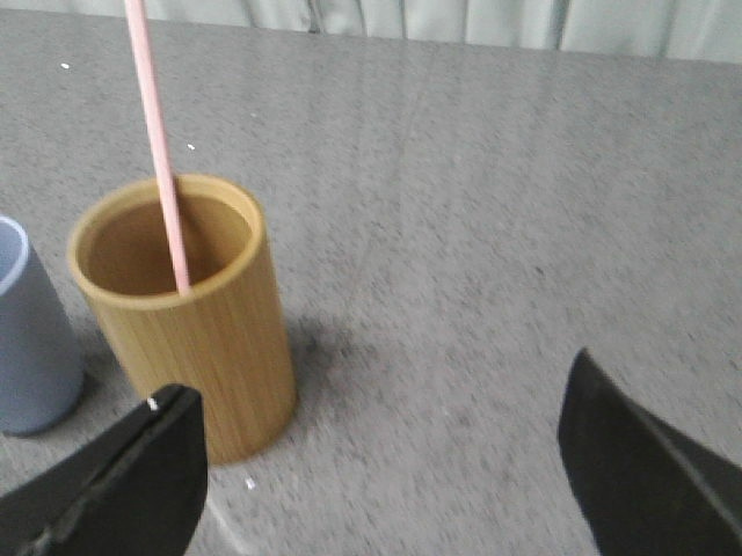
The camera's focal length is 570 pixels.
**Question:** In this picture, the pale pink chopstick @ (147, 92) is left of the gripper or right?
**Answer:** Easy: left.

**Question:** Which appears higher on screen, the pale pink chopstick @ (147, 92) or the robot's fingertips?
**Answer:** In the photo, the pale pink chopstick @ (147, 92) appears higher than the robot's fingertips.

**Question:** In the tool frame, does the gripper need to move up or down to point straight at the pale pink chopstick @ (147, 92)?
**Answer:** Move up.

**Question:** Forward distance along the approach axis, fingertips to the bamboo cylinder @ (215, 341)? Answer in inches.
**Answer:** That'd be 4.5 in.

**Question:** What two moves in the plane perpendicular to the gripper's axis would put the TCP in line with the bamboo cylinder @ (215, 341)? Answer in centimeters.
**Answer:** Move 6.8 cm to the left and 4.3 cm down.

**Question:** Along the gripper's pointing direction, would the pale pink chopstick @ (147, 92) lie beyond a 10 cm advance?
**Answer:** yes

